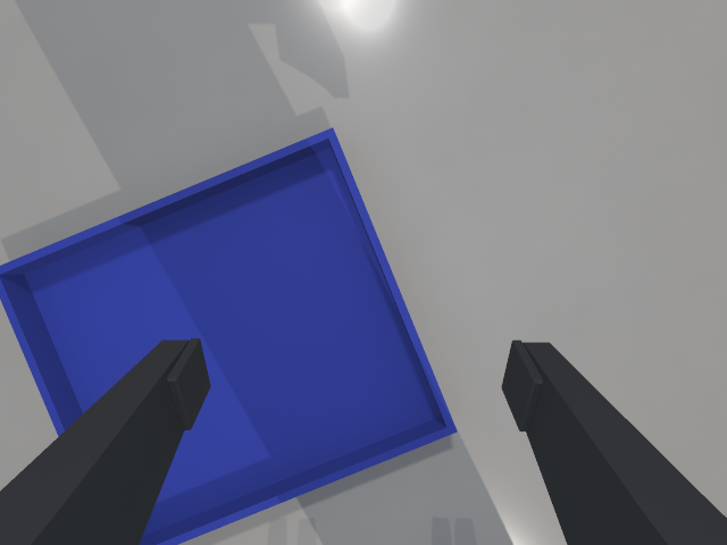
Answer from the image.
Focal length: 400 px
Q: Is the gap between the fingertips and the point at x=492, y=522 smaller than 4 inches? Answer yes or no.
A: No
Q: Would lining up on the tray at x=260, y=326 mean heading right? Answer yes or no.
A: No
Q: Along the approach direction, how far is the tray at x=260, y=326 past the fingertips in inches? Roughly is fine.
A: 4
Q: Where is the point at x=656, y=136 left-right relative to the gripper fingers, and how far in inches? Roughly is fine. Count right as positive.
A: 7
